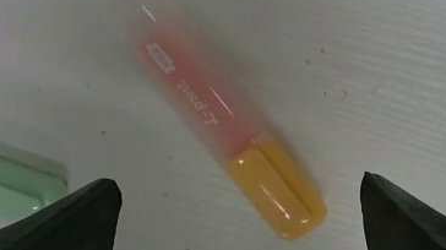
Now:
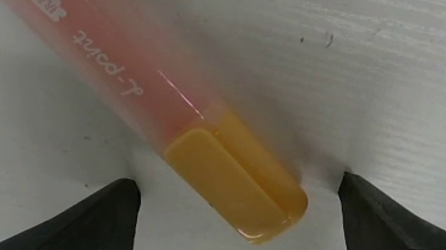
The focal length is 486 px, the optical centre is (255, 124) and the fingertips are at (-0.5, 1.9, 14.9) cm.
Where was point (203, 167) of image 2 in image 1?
[254, 177]
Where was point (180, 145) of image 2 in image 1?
[239, 160]
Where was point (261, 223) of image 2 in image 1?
[294, 224]
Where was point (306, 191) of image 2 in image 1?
[326, 201]
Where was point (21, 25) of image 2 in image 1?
[141, 76]
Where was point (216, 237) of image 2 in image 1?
[256, 236]
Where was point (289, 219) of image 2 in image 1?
[314, 222]
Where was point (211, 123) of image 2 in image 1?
[261, 146]
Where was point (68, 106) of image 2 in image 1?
[162, 133]
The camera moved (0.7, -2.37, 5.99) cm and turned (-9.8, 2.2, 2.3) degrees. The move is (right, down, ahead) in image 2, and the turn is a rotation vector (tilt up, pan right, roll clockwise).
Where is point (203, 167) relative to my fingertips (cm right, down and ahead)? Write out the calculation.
Match in image 1: (254, 177)
Lens distortion: small
Without the rotation = (254, 177) rotated by (9.8, -2.2, -2.3) degrees = (236, 94)
Parallax in y = 94 - 167 = -73 px
Pixels from centre = 94 - 124 = -30 px
Depth = (focal length · move down - pixels from centre · move ahead) / parallax = (486 · (-2.37) - (-30) · 5.99) / (-73) = (-1151.82 - (-179.7)) / (-73) = -972.12 / (-73) = 13.3 cm
Right of the camera = (x - centre x) · depth / focal length = (203 - 255) · 13.3 / 486 = -1.4 cm
Down from the camera = (y - centre y) · depth / focal length = (167 - 124) · 13.3 / 486 = 1.2 cm
Offset = (right, down, depth) - fingertips = (-1.4, 1.2, 13.3) - (-0.5, 1.9, 14.9) = (-0.9, -0.7, -1.6) cm
Between the fingers? maybe
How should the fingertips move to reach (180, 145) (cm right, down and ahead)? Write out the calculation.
Match in image 1: (239, 160)
Lens distortion: small
Without the rotation = (239, 160) rotated by (9.8, -2.2, -2.3) degrees = (220, 78)
Parallax in y = 78 - 145 = -67 px
Pixels from centre = 78 - 124 = -46 px
Depth = (focal length · move down - pixels from centre · move ahead) / parallax = (486 · (-2.37) - (-46) · 5.99) / (-67) = (-1151.82 - (-275.54)) / (-67) = -876.28 / (-67) = 13.1 cm
Right of the camera = (x - centre x) · depth / focal length = (180 - 255) · 13.1 / 486 = -2.0 cm
Down from the camera = (y - centre y) · depth / focal length = (145 - 124) · 13.1 / 486 = 0.6 cm
Offset = (right, down, depth) - fingertips = (-2.0, 0.6, 13.1) - (-0.5, 1.9, 14.9) = (-1.5, -1.3, -1.8) cm
Between the fingers? no
